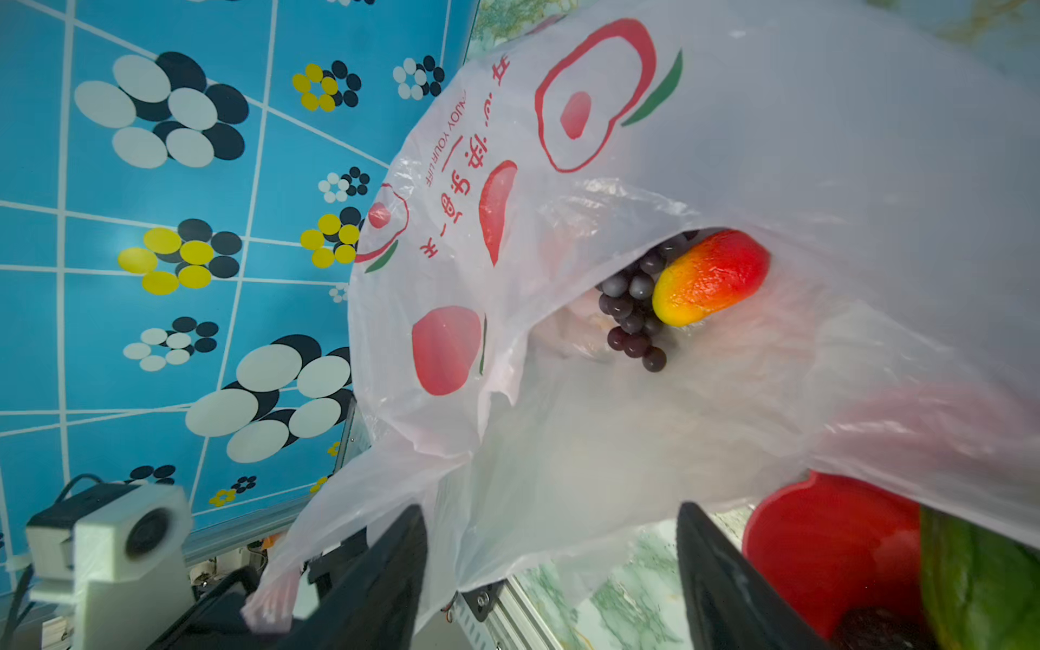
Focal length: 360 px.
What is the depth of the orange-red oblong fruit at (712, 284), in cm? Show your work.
True size ~ 4.2 cm
Edges: (693, 246), (724, 308)
Size in the image = sqrt((724 - 693)**2 + (308 - 246)**2) = 69 px
Depth = focal length * true size / size in the image = 360 * 4.2 / 69 = 21.9 cm
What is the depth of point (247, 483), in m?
0.590
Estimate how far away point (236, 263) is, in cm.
44.8
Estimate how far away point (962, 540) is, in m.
0.158
